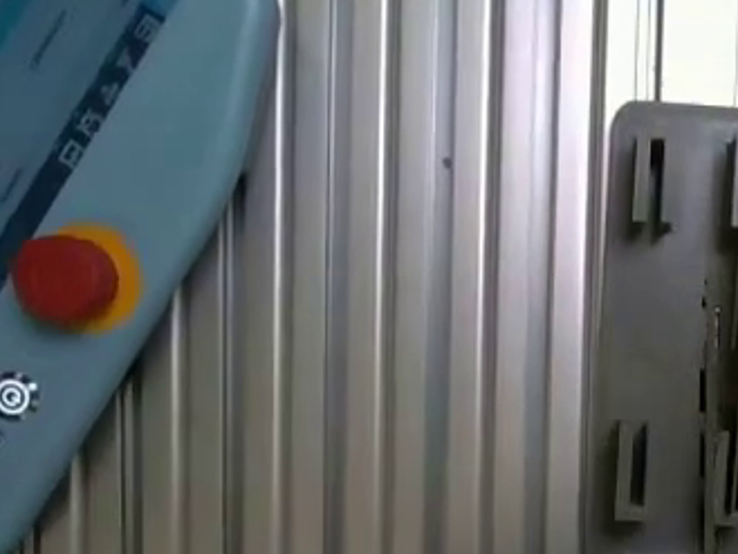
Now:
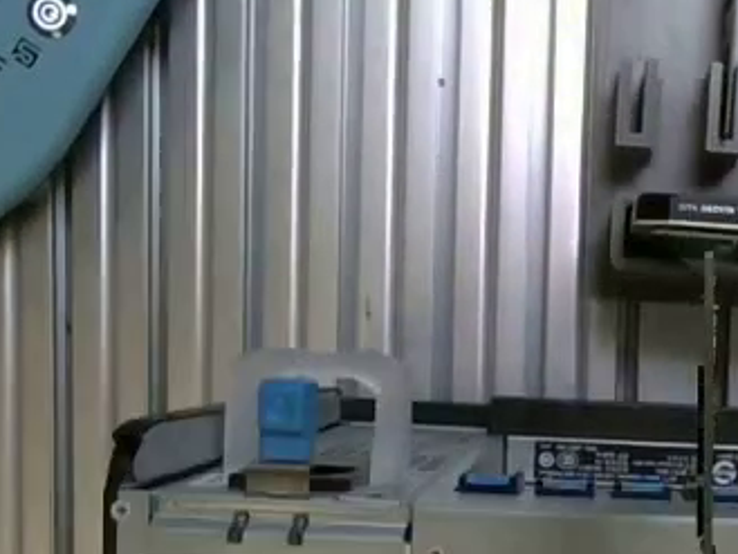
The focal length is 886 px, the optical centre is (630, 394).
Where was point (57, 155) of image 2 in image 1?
[21, 529]
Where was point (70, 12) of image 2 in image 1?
[33, 393]
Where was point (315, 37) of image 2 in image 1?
[296, 378]
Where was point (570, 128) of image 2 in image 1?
[567, 472]
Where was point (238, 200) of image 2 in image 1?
[216, 551]
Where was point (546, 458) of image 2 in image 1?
out of view
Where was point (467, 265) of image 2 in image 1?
out of view
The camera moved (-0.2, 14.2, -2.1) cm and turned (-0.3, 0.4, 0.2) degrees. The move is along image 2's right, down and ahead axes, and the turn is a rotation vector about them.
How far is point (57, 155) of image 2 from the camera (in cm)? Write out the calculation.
In image 1: (21, 529)
Lens distortion: too large to triangulate
Depth by eye ≈ 34.0 cm
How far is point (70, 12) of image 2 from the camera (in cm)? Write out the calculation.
In image 1: (33, 393)
Lens distortion: too large to triangulate
Depth by eye ≈ 32.9 cm
